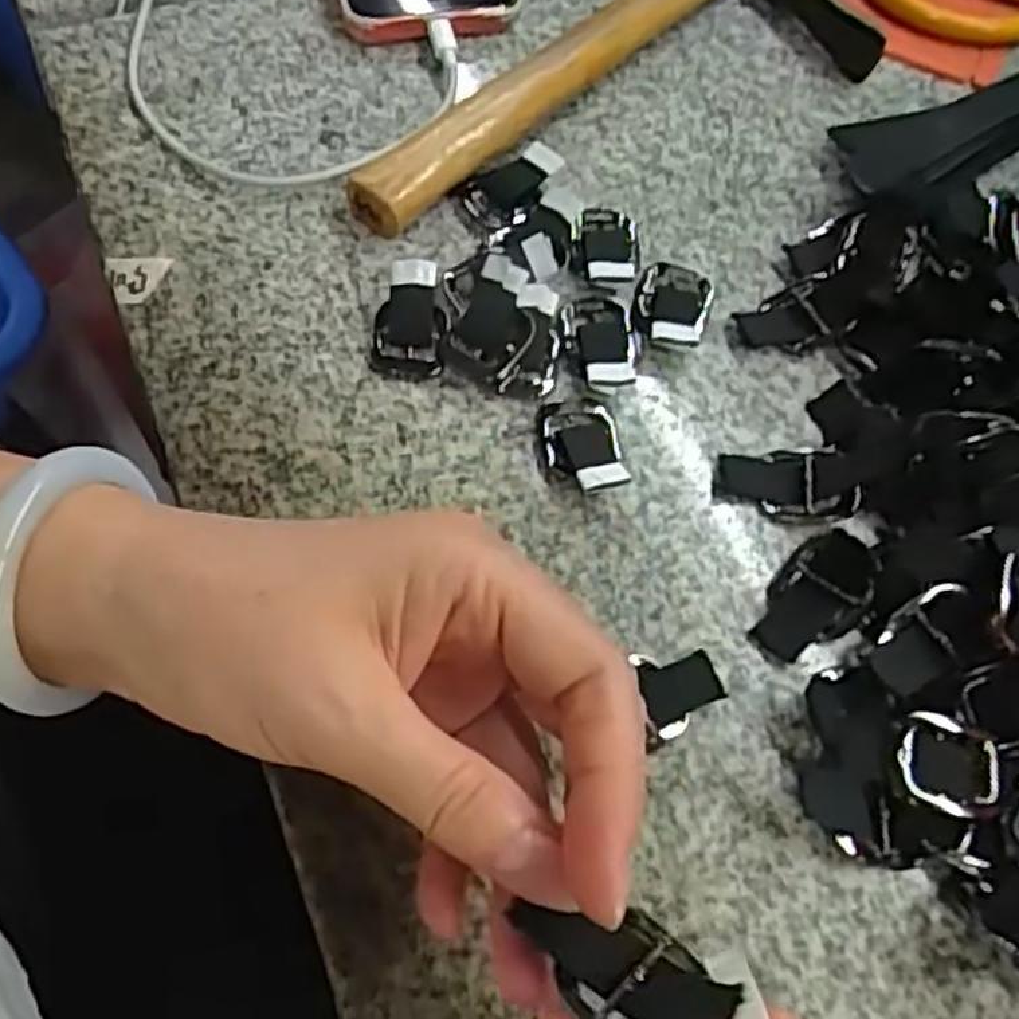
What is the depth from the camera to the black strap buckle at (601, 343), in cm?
33.0
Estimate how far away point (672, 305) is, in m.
0.34
